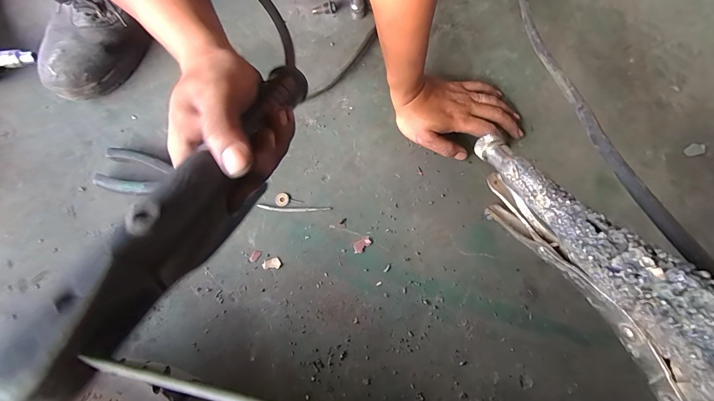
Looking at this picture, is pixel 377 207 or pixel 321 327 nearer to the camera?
pixel 321 327

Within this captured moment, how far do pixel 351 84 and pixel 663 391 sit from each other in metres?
0.450

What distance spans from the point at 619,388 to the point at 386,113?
41.9 cm

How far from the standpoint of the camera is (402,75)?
1.356ft

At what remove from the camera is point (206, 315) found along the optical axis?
0.396m

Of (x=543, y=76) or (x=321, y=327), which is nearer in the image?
(x=321, y=327)

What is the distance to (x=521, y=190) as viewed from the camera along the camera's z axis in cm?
20.9

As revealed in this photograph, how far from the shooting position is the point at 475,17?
0.531 m

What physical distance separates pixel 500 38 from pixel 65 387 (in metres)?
0.602

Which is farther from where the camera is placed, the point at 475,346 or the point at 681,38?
the point at 681,38

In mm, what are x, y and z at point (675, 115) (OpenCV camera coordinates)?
(442, -118, 483)

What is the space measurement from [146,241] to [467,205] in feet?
1.194

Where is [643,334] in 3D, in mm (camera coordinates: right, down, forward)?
(131, 61, 159)

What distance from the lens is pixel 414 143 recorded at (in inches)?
18.31

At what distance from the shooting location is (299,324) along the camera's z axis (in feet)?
1.303

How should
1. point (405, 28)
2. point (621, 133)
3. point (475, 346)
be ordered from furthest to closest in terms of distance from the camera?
point (621, 133), point (475, 346), point (405, 28)

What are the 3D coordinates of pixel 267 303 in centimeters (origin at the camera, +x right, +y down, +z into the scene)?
(-10.5, 12.1, 40.5)

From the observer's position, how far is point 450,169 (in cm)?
45.6

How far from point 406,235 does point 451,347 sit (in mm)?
137

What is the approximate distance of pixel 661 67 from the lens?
1.661 ft

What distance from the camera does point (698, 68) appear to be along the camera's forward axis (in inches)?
19.77

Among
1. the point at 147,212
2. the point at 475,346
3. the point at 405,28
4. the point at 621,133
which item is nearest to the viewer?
the point at 147,212

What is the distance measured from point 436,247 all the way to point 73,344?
356 mm
